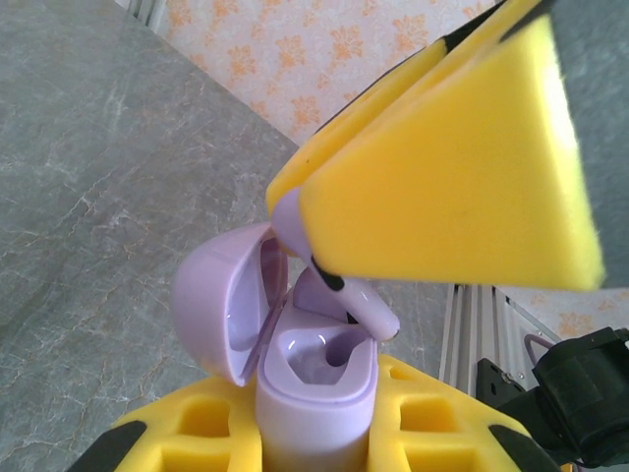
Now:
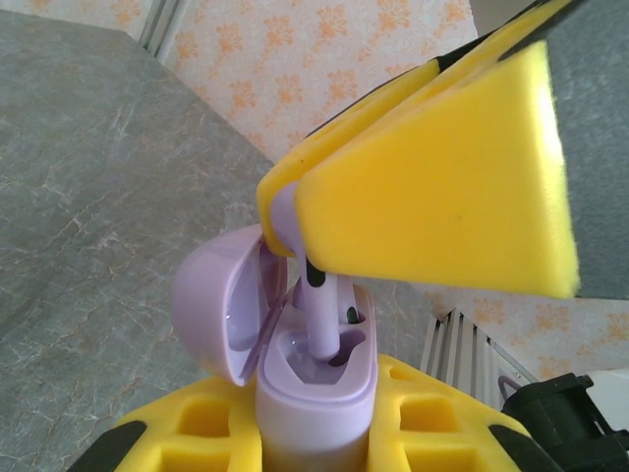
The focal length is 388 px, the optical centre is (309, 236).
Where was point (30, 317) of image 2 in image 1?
[49, 300]
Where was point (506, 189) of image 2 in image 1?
moved
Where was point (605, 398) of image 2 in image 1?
out of view
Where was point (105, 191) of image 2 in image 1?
[111, 167]
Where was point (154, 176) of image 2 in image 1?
[160, 150]
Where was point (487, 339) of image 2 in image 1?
[507, 299]
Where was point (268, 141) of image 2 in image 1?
[272, 108]
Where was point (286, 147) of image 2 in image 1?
[290, 113]
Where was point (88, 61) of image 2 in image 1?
[78, 32]
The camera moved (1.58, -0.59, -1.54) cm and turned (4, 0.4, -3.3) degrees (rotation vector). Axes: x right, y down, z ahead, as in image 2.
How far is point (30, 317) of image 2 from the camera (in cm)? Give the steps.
In image 1: (49, 300)
Lens distortion: small
With the camera's turn undone = (49, 300) rotated by (-4, -0.4, 3.3) degrees = (38, 313)
Shift in x = 38 − 30 = 8 px, too small to triangulate
Depth ≈ 25.7 cm
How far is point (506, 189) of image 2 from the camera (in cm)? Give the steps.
In image 1: it moved, so can't triangulate
Depth ≈ 5.0 cm
